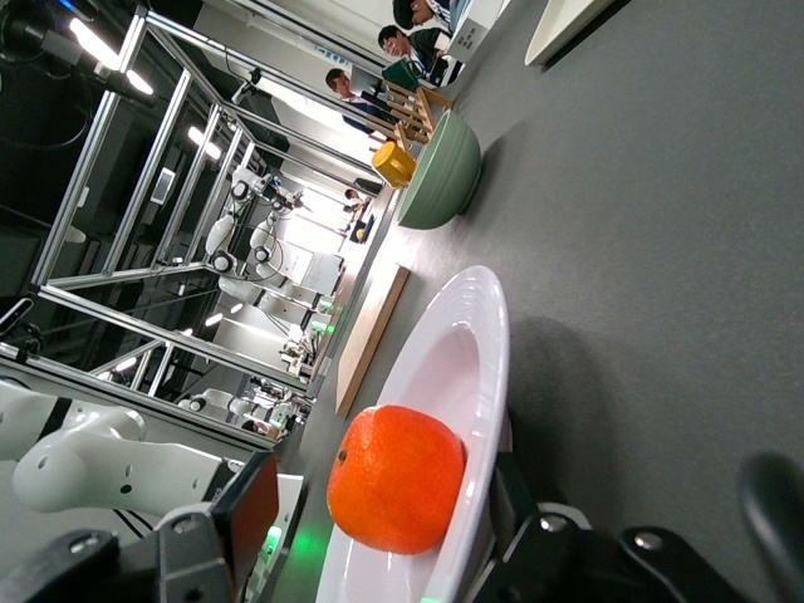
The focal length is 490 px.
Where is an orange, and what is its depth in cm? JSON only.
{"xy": [397, 470], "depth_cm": 21.9}
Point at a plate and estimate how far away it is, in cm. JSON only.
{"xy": [447, 376], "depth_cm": 28.8}
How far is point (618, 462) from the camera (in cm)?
14.6
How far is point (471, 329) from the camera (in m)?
0.241
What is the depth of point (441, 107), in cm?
117.5
